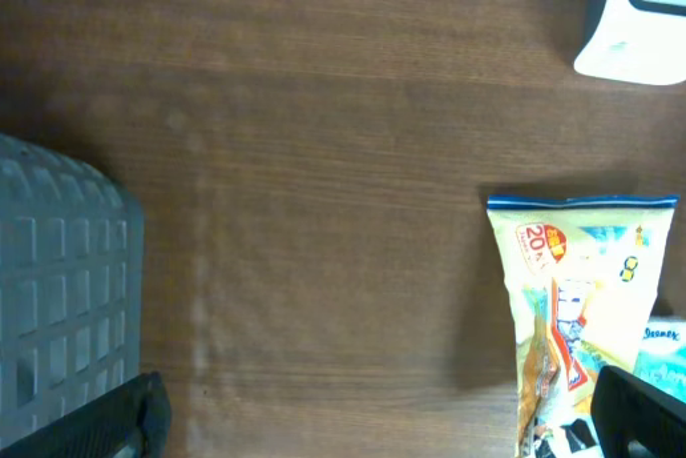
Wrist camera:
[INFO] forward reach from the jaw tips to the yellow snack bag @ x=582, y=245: 216 millimetres
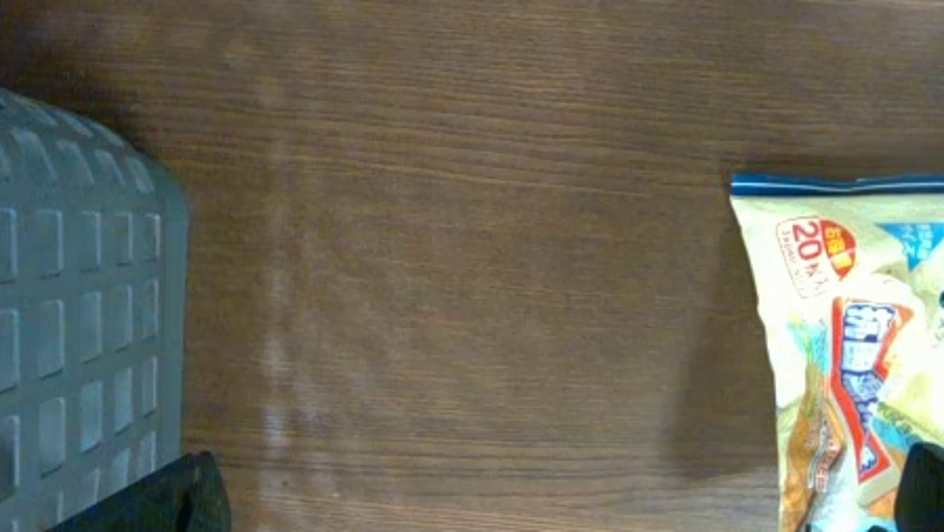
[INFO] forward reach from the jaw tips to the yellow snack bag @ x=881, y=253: 216 millimetres
